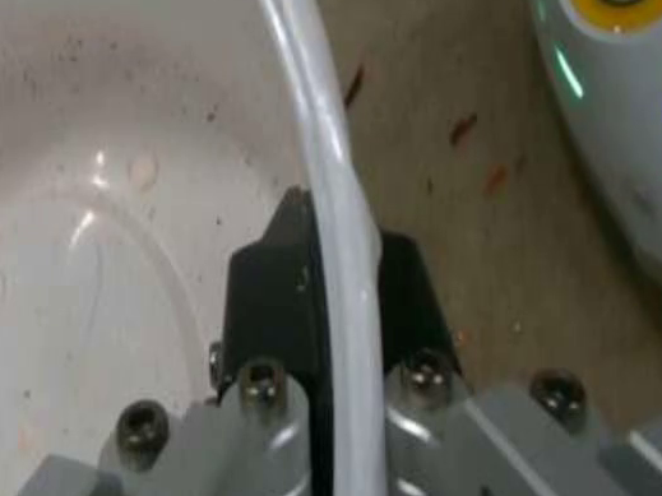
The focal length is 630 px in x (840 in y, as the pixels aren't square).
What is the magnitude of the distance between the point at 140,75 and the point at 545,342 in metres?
0.64

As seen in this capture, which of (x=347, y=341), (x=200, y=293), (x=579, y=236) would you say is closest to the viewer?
(x=347, y=341)

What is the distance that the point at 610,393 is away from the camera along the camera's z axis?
0.70 m

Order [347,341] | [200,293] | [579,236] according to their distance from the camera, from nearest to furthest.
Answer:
[347,341] < [200,293] < [579,236]

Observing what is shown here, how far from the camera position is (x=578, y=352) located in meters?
0.72

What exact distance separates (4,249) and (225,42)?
0.09 meters

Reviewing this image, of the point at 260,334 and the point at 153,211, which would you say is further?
the point at 153,211

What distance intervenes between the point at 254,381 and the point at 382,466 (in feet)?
0.07

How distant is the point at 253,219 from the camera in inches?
6.86

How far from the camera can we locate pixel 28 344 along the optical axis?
187mm

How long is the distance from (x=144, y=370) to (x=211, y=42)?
0.07 metres

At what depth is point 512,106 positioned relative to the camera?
0.79 m

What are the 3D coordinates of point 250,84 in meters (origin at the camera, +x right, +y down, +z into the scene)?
(-0.021, -0.032, 0.162)

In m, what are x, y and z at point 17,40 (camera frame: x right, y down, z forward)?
(-0.098, -0.048, 0.184)

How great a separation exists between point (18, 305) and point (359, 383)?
0.14 metres

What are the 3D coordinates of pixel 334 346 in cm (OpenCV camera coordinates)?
(0.0, 1.1, 10.0)

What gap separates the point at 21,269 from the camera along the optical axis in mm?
191

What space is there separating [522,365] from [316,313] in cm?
67.9

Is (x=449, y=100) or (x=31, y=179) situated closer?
(x=31, y=179)

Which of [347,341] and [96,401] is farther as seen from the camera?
[96,401]

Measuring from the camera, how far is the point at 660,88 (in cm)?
49.7

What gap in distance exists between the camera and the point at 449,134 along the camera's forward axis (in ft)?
2.69

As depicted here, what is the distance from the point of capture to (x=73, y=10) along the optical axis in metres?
0.18
